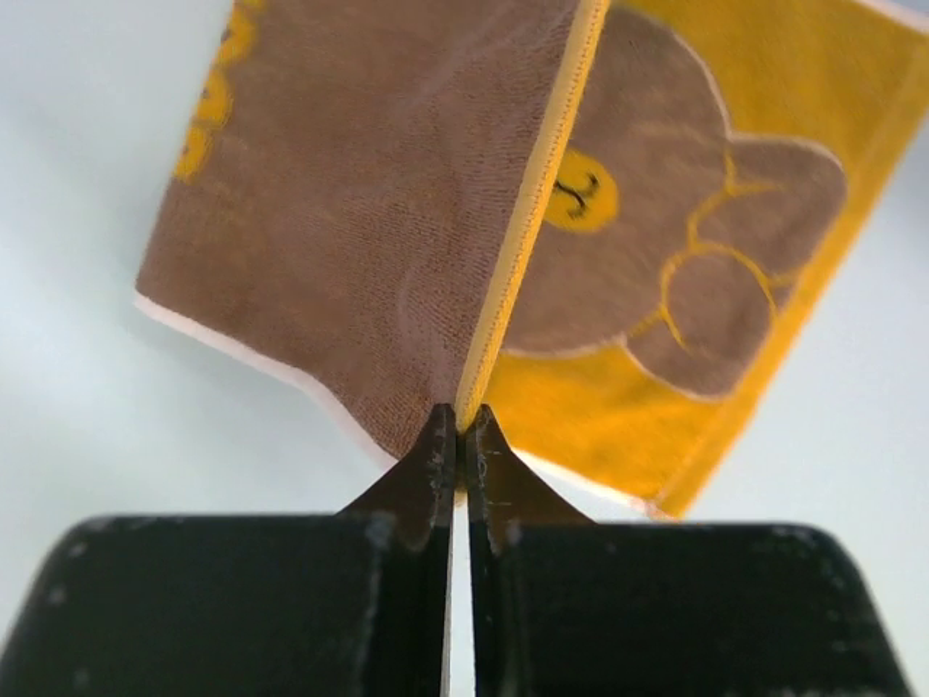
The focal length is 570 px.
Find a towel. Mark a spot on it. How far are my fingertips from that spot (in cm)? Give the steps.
Where the fingertips would meet: pixel (462, 420), depth ≈ 14.9 cm
Towel: pixel (572, 214), depth ≈ 25.4 cm
Forward = object depth - fingertip depth = 25.4 - 14.9 = 10.5 cm
Right of the fingertips ≈ 4.8 cm
Down from the fingertips ≈ -8.0 cm
Distance = √(forward² + right² + down²) = √(10.5² + 4.8² + (-8.0)²) = 14.0 cm
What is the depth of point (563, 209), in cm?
25.3
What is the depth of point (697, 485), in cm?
27.7
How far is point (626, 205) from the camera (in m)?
0.253
